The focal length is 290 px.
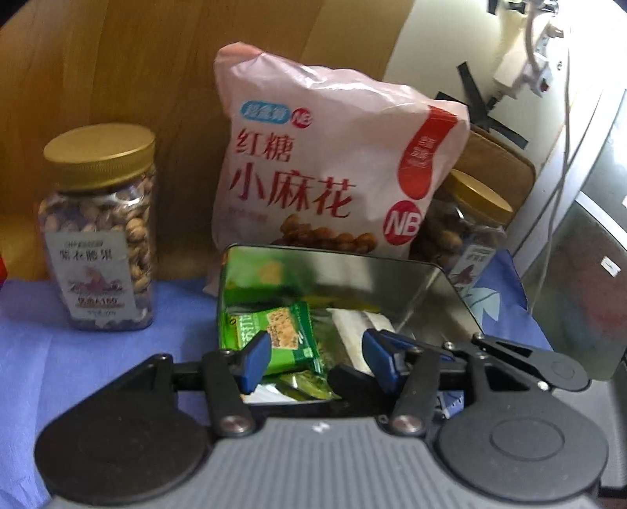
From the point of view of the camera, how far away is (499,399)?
0.200 ft

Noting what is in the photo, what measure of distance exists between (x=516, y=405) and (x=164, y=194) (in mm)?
286

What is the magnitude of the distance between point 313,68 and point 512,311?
0.438 m

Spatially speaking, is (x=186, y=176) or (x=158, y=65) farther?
(x=186, y=176)

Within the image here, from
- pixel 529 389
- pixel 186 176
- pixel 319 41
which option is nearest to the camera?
pixel 529 389

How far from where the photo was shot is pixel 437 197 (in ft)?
0.998

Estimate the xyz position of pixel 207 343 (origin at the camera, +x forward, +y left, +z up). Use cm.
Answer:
(23.3, 9.8, -6.5)

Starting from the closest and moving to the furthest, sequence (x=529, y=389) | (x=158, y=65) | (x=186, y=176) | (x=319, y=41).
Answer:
(x=529, y=389), (x=158, y=65), (x=319, y=41), (x=186, y=176)

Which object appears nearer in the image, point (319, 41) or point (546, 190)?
point (319, 41)

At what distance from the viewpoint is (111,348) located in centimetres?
19.0

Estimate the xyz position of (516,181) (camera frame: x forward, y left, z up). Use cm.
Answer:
(38.6, -32.3, 14.3)

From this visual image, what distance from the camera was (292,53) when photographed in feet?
0.644

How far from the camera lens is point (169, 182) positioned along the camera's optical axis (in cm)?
23.3

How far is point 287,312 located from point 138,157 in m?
0.169

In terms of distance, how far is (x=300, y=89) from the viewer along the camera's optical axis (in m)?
0.178

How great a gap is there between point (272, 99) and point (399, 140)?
0.363ft

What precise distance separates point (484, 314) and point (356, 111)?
324mm

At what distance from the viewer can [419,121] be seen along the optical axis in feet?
0.714

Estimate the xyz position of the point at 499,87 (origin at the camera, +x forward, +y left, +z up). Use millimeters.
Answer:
(259, -223, 224)

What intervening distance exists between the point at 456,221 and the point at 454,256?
40 millimetres

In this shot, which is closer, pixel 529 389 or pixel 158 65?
pixel 529 389

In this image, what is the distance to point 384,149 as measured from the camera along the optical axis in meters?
0.221

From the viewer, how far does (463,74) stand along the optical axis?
0.835ft
